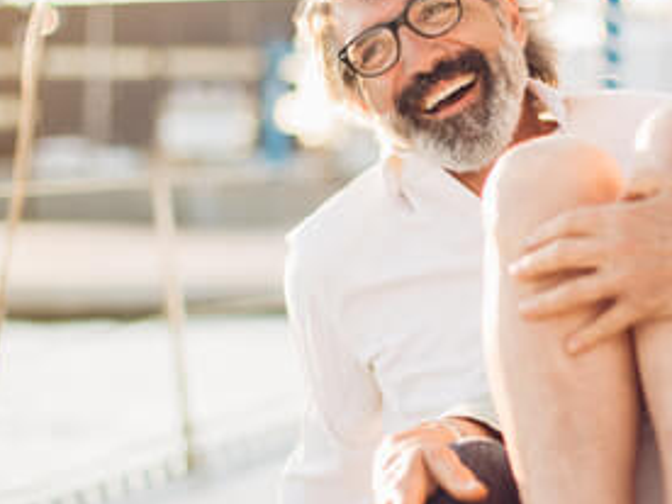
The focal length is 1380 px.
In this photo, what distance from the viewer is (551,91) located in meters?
1.53

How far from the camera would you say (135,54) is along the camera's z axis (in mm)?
29490

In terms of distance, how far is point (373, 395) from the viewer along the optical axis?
4.71 ft

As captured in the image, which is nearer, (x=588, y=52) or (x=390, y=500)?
(x=390, y=500)

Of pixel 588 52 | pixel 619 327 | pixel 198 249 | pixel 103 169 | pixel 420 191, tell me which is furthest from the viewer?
pixel 103 169

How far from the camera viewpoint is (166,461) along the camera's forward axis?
3222 millimetres

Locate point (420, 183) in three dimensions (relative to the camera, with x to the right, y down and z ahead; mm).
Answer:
(86, -69, 1407)

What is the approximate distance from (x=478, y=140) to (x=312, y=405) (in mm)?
324

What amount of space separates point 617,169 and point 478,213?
0.46m

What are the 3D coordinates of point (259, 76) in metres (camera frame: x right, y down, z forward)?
(-1.54, -3.58, 28.67)

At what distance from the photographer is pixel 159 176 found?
3.05 meters

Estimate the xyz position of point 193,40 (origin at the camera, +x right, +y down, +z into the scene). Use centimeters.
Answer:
(-289, -436, 2907)

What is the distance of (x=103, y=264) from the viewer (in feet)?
58.0

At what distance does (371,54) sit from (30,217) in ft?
67.5

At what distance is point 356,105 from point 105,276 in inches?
604

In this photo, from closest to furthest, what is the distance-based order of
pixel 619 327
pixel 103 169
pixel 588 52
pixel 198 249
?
pixel 619 327
pixel 588 52
pixel 198 249
pixel 103 169

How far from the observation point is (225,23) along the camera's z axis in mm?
28916

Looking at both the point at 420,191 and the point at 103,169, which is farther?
the point at 103,169

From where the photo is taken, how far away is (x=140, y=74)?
2936cm

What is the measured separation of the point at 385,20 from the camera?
1.42 m

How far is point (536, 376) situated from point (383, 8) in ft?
2.11

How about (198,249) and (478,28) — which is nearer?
(478,28)

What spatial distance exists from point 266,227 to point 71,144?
34.7 ft
